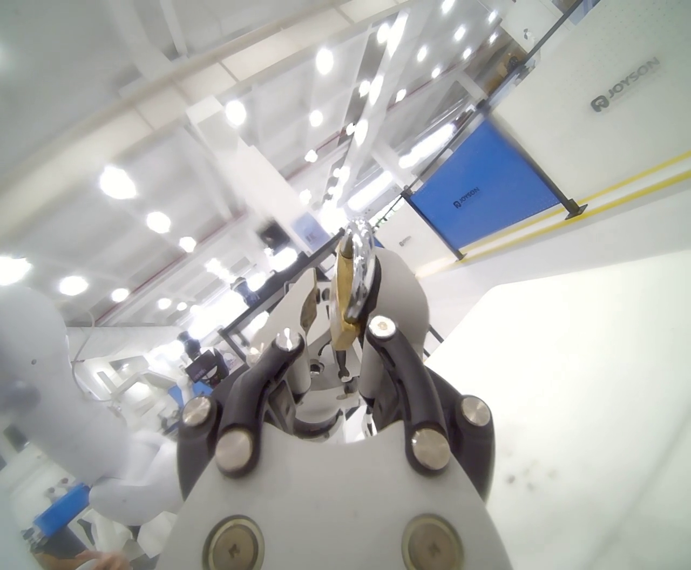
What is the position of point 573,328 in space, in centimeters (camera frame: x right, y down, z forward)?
(34.9, 8.2, 37.5)

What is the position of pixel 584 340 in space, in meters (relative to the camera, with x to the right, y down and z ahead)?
(0.339, 0.093, 0.346)

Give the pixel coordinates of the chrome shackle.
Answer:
(361, 269)

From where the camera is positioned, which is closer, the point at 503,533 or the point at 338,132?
the point at 503,533

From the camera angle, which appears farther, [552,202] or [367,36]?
[367,36]

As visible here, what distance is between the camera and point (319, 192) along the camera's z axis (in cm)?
614.9

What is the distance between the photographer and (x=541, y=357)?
38.4 cm

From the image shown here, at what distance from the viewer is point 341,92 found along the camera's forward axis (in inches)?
169.44

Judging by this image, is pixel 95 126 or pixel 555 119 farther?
pixel 95 126

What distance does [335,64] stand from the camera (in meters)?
3.78

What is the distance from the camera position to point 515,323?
0.50m

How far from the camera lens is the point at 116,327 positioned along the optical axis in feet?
17.14

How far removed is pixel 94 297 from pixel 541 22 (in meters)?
8.82

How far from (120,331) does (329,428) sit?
22.663 feet

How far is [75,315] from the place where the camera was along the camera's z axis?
167.74 inches

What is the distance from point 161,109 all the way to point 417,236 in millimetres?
3380

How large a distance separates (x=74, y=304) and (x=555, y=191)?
667.7 cm

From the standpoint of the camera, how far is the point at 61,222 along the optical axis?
115.75 inches
